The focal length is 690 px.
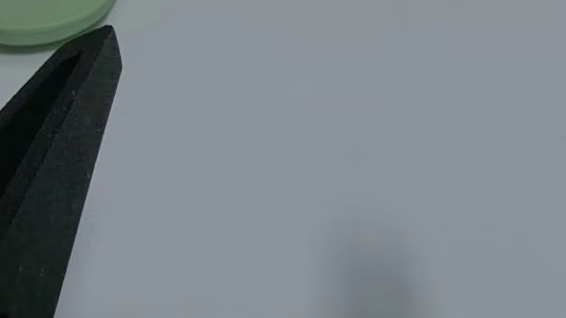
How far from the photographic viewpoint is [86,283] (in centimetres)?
20.3

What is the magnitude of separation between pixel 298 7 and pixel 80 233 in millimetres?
142

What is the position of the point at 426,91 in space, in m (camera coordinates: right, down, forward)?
(0.059, -0.028, 0.276)

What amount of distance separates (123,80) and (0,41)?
4.7 centimetres

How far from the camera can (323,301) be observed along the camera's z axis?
210mm

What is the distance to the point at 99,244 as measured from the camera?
0.21 meters

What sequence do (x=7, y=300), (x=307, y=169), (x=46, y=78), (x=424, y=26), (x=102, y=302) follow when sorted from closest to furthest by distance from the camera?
1. (x=7, y=300)
2. (x=46, y=78)
3. (x=102, y=302)
4. (x=307, y=169)
5. (x=424, y=26)

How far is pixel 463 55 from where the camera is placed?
0.963 ft

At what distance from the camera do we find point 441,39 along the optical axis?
29.9 centimetres

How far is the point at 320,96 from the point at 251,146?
0.128 ft

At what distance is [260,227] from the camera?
223 millimetres

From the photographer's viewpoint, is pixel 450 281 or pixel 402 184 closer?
pixel 450 281

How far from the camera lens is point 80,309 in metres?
0.20

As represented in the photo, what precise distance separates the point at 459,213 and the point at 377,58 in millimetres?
80

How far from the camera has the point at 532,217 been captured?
241 mm

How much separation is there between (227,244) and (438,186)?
0.08 m

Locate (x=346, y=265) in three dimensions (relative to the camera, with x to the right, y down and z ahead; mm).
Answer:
(20, 33, 218)

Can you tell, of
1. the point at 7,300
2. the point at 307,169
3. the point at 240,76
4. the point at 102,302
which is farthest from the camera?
the point at 240,76

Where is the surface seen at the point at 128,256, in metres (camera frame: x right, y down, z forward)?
(-0.046, 0.028, 0.210)

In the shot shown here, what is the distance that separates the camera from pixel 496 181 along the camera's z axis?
9.83 inches

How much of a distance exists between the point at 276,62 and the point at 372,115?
4.4 centimetres

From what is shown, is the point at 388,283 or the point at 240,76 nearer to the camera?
the point at 388,283

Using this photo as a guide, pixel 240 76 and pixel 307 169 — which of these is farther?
pixel 240 76
